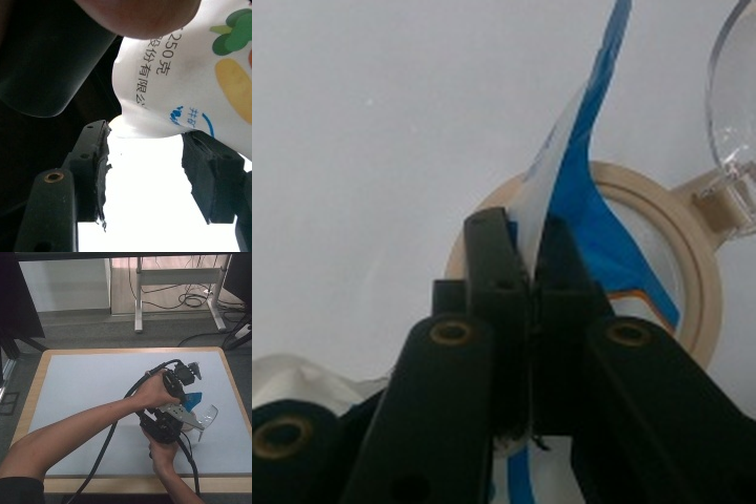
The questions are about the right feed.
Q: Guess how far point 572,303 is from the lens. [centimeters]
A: 9 cm.
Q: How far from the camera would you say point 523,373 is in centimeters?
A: 9 cm.
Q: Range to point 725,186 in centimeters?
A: 14 cm.
